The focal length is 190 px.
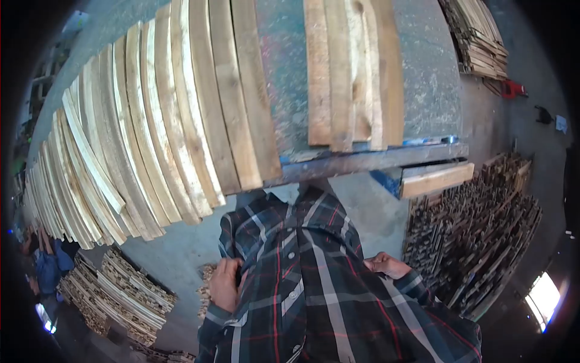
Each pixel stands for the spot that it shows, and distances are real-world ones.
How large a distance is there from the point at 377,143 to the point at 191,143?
1.314 ft

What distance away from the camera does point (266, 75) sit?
321 millimetres

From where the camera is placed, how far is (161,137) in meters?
0.317

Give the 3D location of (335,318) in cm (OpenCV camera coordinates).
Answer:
(4.4, 13.9, 16.3)

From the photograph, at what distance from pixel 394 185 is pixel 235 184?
0.443 meters

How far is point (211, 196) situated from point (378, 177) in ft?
1.703

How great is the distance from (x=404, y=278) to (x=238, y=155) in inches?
17.65

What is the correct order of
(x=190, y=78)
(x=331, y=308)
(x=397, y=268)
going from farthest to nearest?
(x=397, y=268) → (x=190, y=78) → (x=331, y=308)

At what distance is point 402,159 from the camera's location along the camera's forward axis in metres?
0.431

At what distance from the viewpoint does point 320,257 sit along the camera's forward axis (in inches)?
10.75

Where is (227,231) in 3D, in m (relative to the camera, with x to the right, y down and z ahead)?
(-0.183, 0.114, 0.474)

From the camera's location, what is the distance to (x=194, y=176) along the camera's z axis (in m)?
0.364

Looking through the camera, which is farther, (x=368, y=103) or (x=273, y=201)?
(x=273, y=201)

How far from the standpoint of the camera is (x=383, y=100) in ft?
1.120

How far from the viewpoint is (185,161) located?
34.6 centimetres

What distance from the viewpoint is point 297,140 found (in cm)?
38.1

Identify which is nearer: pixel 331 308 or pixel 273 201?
pixel 331 308

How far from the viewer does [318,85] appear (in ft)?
1.054

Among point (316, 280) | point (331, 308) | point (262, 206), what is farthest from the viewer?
point (262, 206)

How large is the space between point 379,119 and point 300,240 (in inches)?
11.82

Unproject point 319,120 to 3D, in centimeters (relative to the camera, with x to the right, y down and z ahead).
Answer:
(4.9, -13.8, 35.1)

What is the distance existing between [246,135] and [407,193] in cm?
45.6
